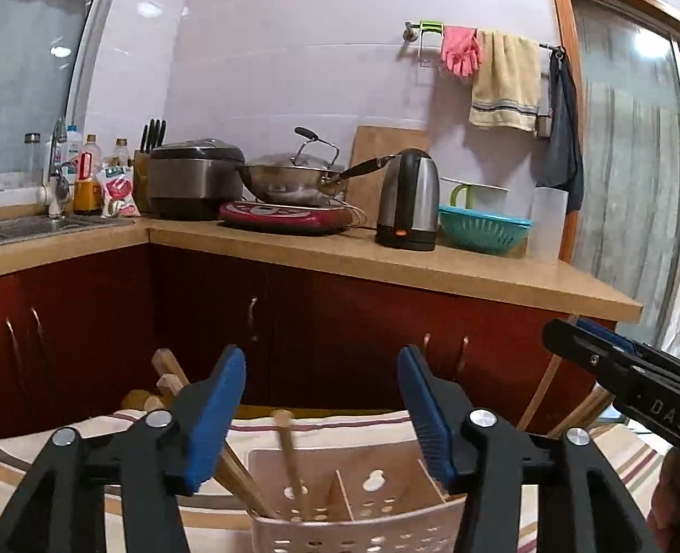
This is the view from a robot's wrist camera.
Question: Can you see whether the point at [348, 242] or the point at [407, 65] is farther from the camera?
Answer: point at [407, 65]

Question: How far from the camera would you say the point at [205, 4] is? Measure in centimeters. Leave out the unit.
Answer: 115.3

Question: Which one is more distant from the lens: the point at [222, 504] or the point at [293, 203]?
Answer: point at [293, 203]

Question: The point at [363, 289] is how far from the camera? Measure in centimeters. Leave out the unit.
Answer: 62.9

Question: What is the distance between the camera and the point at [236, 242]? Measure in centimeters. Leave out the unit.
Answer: 68.0

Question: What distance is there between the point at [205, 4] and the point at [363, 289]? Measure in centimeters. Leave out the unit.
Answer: 159.2

